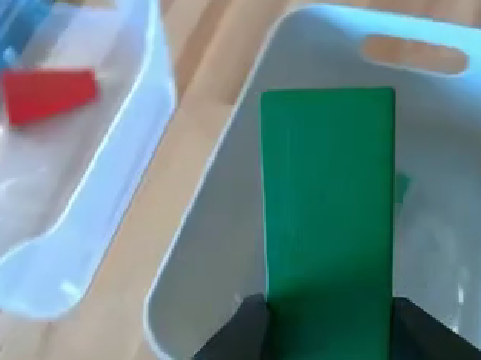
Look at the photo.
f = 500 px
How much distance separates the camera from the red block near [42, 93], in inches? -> 13.2 in
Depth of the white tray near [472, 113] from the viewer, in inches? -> 11.1 in
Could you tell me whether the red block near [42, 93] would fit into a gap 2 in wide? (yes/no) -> Yes
